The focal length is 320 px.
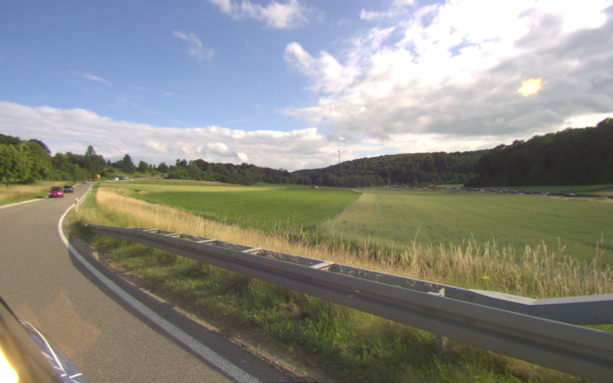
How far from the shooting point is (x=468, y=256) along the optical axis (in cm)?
2123

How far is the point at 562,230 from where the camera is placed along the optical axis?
1630 inches

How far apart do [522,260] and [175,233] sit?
21688mm

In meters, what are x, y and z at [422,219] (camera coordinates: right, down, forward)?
(17.53, 4.07, 46.13)

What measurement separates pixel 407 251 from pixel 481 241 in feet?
45.0

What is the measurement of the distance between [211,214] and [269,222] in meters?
10.3

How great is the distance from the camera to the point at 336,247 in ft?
71.2

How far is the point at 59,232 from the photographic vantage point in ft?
43.7

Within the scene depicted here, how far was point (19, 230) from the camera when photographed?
13887 millimetres

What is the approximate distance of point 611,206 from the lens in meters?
71.2

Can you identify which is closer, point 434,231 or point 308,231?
point 308,231

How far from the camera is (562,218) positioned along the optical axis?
5838cm

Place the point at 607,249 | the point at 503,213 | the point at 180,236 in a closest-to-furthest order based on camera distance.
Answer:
the point at 180,236
the point at 607,249
the point at 503,213

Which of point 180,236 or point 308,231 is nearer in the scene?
point 180,236

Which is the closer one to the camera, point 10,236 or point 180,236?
point 180,236

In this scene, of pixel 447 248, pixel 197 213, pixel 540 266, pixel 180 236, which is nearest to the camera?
pixel 180 236

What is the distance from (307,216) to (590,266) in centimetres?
3235

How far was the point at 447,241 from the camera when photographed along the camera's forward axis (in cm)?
2636

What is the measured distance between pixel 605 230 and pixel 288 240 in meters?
41.8

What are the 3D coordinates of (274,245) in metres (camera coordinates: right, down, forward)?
(-1.80, 3.60, 21.32)

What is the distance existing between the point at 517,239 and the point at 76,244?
35186 mm

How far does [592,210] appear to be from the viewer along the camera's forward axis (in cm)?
6607

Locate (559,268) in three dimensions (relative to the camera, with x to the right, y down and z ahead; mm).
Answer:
(16053, 4743, 19822)
